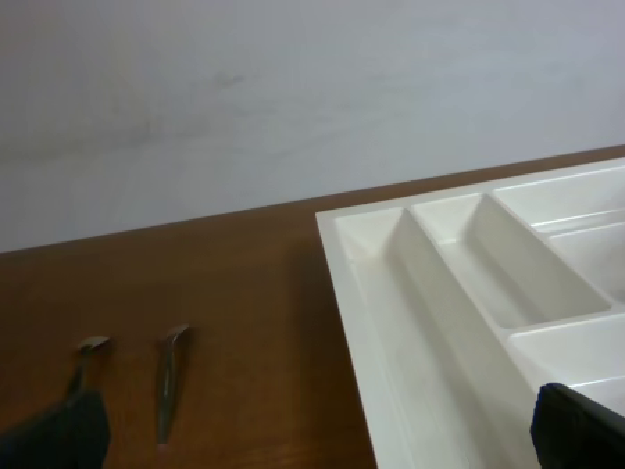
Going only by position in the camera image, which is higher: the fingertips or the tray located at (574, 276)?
the tray located at (574, 276)
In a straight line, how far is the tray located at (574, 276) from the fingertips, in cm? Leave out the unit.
28.6
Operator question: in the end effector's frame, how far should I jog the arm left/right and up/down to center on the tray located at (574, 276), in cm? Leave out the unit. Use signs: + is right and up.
(17.8, -8.4)
